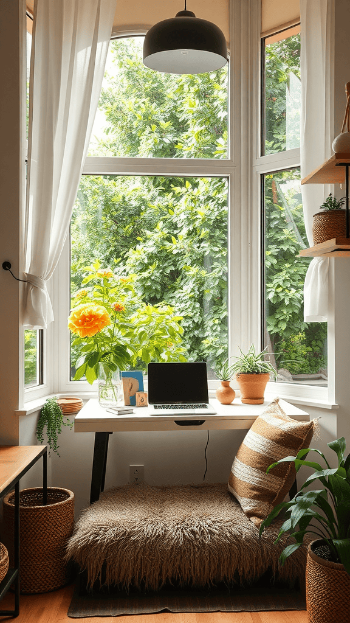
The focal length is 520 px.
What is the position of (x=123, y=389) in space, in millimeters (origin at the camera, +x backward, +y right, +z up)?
(-2824, -278, -422)

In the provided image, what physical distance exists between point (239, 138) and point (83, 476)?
223 centimetres

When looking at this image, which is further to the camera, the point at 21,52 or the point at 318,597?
the point at 21,52

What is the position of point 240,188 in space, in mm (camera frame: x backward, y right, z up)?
(-3254, 407, 763)

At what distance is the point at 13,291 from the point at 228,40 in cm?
204

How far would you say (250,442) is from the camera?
248 cm

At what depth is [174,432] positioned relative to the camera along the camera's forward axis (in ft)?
10.0

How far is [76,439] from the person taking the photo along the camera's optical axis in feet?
9.83

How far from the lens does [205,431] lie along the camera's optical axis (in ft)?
10.1

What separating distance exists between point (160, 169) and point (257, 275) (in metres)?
0.89

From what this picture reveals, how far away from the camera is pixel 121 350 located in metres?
2.79

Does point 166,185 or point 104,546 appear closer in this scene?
point 104,546

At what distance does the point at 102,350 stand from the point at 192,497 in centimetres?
89

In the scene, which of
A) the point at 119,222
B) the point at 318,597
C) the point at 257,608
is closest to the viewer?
the point at 318,597

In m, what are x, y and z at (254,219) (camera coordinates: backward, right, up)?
(-3.22, 0.49, 0.57)

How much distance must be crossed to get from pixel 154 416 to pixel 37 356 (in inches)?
35.4

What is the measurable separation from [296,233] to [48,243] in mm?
1400

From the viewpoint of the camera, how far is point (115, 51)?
3191mm

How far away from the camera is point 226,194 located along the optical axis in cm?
329

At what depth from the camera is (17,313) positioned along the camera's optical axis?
2605 millimetres

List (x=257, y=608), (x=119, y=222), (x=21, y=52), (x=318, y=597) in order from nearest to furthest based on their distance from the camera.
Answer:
1. (x=318, y=597)
2. (x=257, y=608)
3. (x=21, y=52)
4. (x=119, y=222)

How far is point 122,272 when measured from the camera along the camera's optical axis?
10.6 ft
